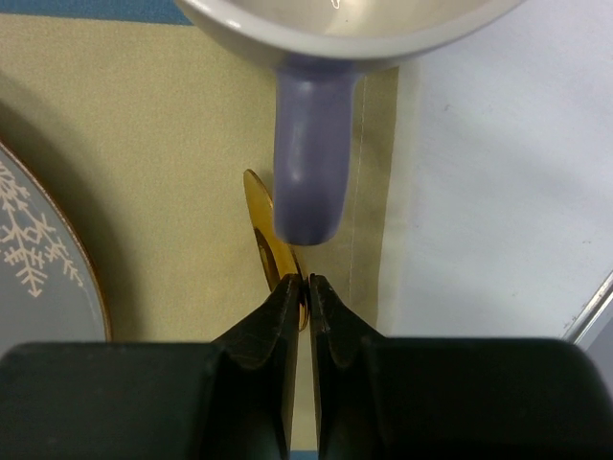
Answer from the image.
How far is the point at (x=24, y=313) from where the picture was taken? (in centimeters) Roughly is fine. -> Around 15 centimeters.
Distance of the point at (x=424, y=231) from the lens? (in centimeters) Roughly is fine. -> About 17 centimeters from the camera.
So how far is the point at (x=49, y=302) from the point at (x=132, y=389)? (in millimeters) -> It comes to 147 millimeters.
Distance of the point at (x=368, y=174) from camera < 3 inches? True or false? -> false
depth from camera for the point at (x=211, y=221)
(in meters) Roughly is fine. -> Roughly 0.15 meters from the viewpoint.
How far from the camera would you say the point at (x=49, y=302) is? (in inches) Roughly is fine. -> 6 inches from the camera.
